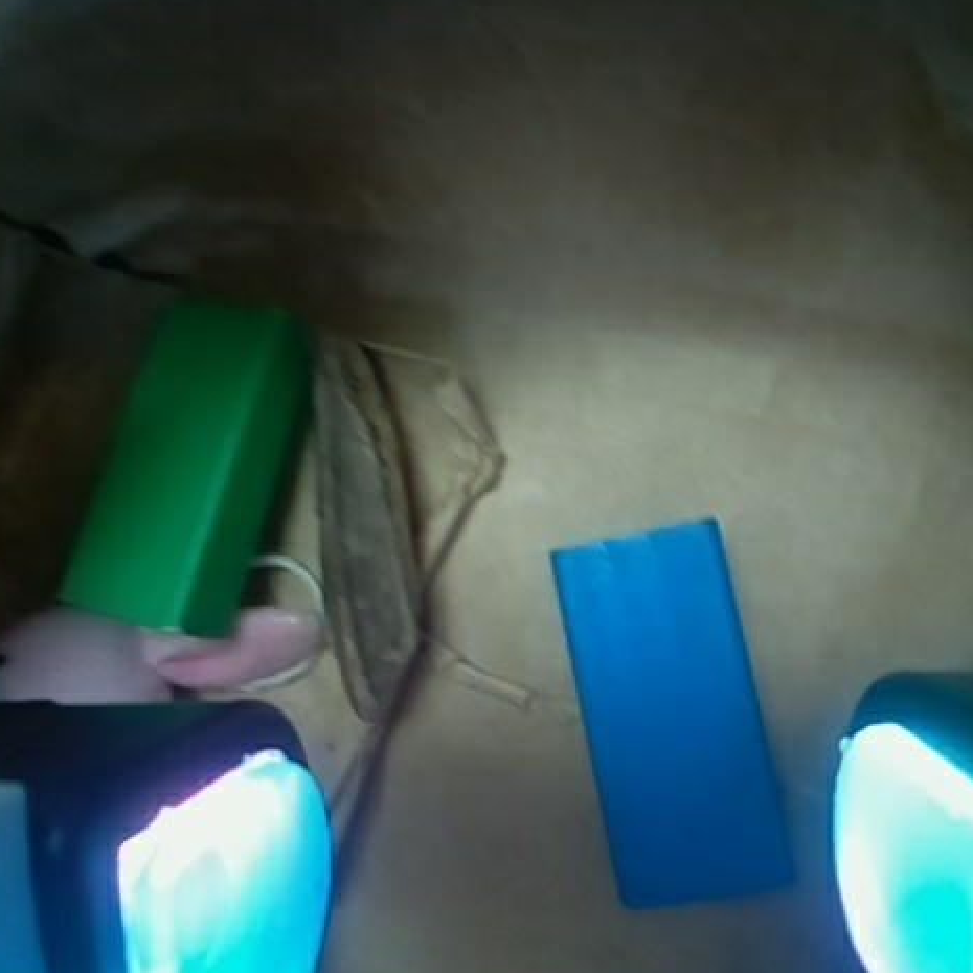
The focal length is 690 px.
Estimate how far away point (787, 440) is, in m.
0.127
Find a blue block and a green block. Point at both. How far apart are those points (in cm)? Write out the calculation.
Blue block: at (674, 731), depth ≈ 11.3 cm
Green block: at (220, 398), depth ≈ 12.5 cm
Offset in the image plane ≈ 9.9 cm
Depth offset = 12.5 − 11.3 = 1.2 cm
Total distance = √(offset in the image plane² + depth offset²) = √(9.9² + 1.2²) = 10.0 cm
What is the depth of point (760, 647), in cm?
12.5
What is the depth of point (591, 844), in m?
0.127
